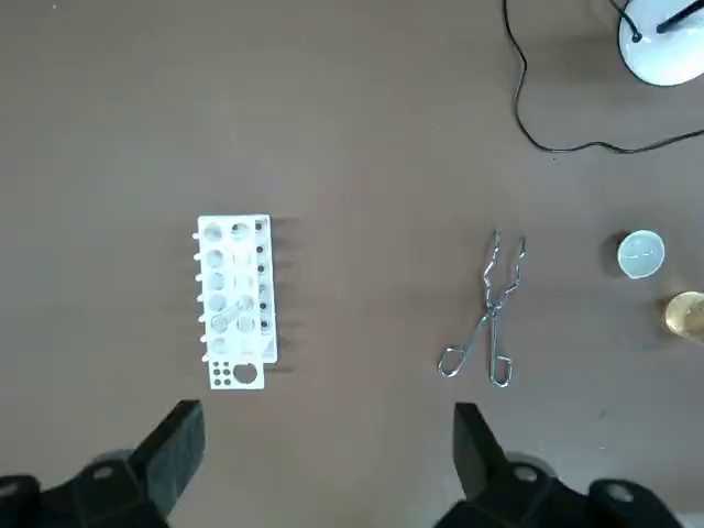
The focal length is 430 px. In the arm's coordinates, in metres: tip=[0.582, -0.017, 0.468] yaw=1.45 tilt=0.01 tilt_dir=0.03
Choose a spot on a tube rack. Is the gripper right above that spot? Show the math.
Tube rack: pixel (233, 303)
Where the gripper would land: (353, 260)
Error right in the image ≈ -0.150 m
Error up in the image ≈ -0.043 m
Image right, in the arm's axes = (cos(yaw), sin(yaw)) = (cos(1.45), sin(1.45)) = (0.121, 0.993)
Image up, in the arm's axes = (-sin(yaw), cos(yaw)) = (-0.993, 0.121)
Move = error right × image right + error up × image up = -0.150 × (0.121, 0.993) + (-0.043) × (-0.993, 0.121) = (0.025, -0.154) m
New position = tip + move = (0.582, -0.017) + (0.025, -0.154) = (0.607, -0.171) m
Length of the move = √(0.025² + (-0.154)²) = 0.156 m
Lined up (within 0.02 m)? 0.156 ≥ 0.02, so no
